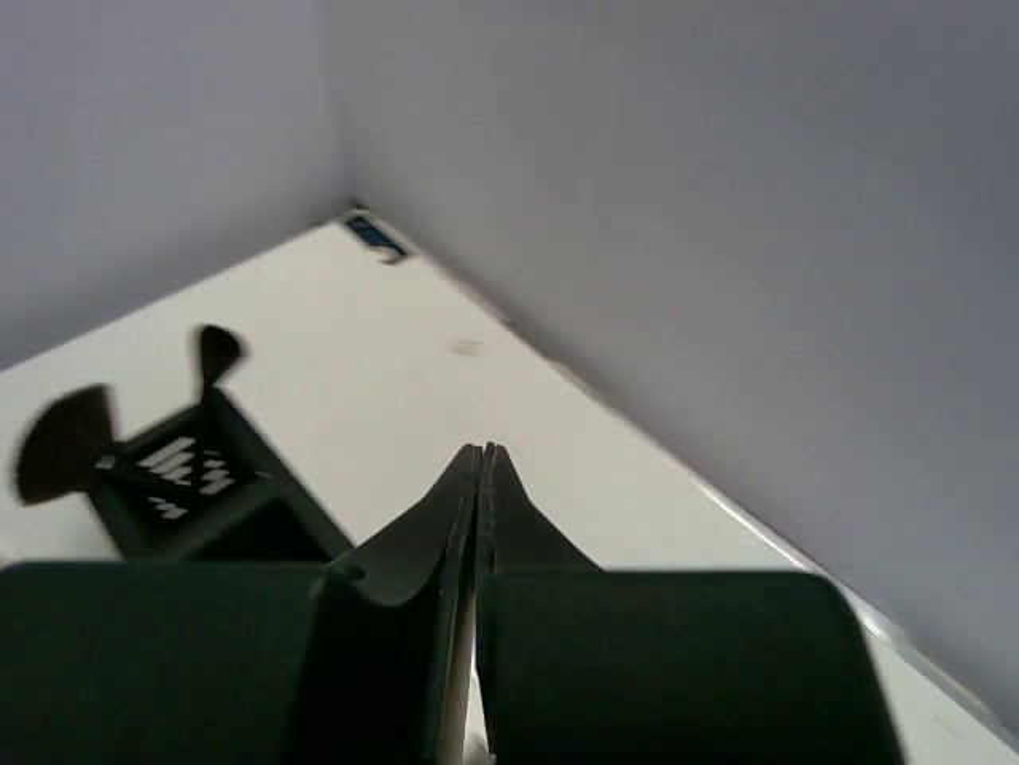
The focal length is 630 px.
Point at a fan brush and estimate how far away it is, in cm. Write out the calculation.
Position in the image: (61, 450)
Opposite edges: (52, 404), (76, 490)
Apparent span = √((76 - 52)² + (490 - 404)²) = 89 px
Physical span ≈ 5.4 cm
Depth = focal length × physical span / apparent span = 630 × 5.4 / 89 = 38.2 cm
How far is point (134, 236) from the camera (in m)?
0.660
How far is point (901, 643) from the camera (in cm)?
49.4
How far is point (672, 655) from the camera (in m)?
0.032
